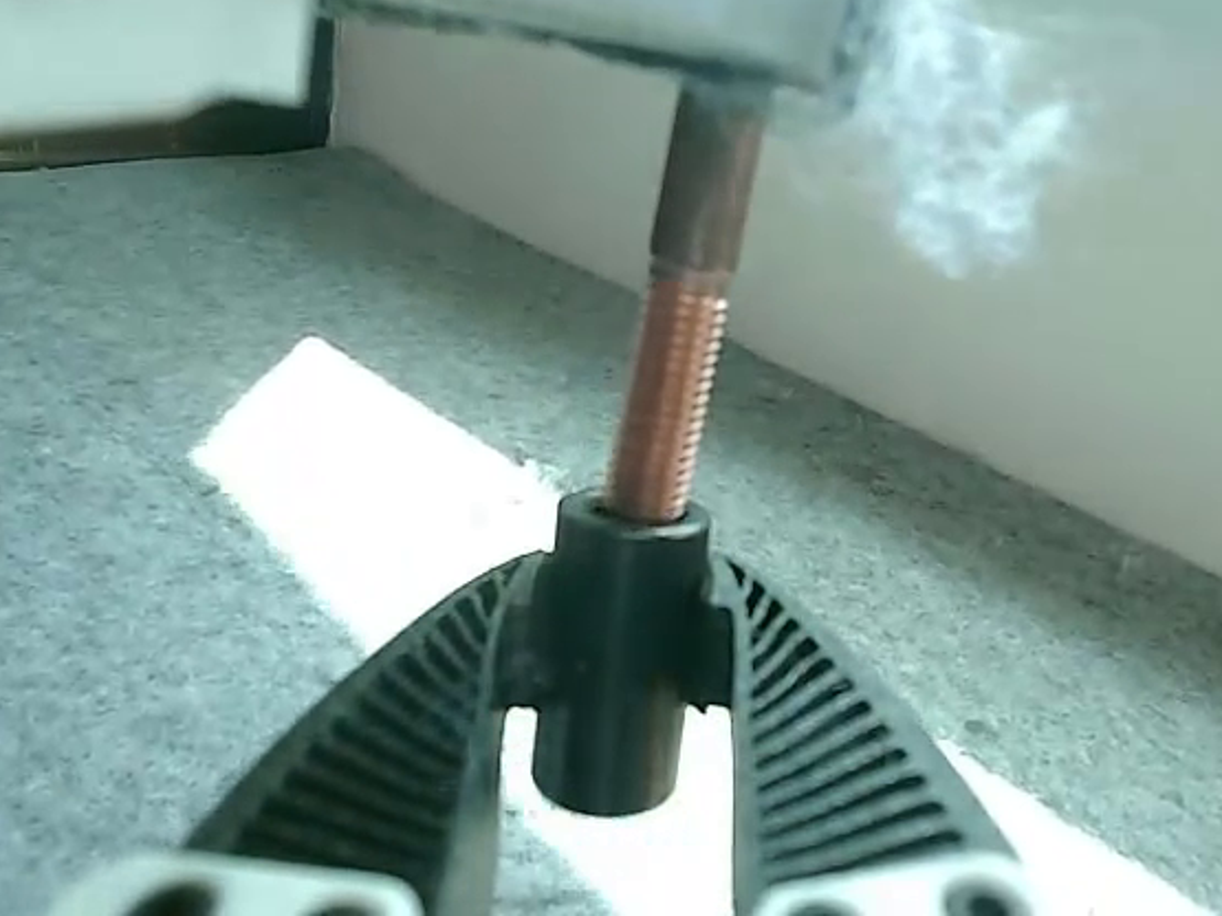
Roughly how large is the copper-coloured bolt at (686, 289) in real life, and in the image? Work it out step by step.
Real size ≈ 4.5 cm
Edges: (643, 520), (722, 105)
Size in the image = √((722 - 643)² + (520 - 105)²) = 422 px
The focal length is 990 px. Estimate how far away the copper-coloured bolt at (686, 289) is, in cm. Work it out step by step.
Distance = focal length · real size / size in the image = 990 · 4.5 / 422 = 10.6 cm
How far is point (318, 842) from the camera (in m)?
0.079
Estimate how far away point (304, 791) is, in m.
0.084
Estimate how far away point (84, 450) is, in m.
0.364
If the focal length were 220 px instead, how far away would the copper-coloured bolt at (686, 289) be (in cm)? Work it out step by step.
Distance = focal length · real size / size in the image = 220 · 4.5 / 422 = 2.3 cm
